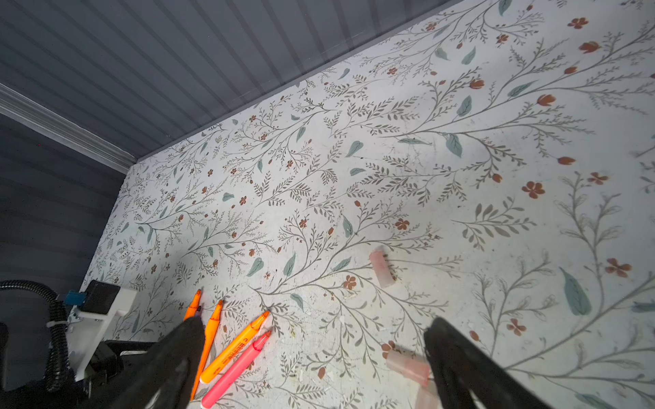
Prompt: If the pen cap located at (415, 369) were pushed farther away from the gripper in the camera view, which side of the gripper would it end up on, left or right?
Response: Right.

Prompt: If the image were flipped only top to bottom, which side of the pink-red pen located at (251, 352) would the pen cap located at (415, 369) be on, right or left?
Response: Right.

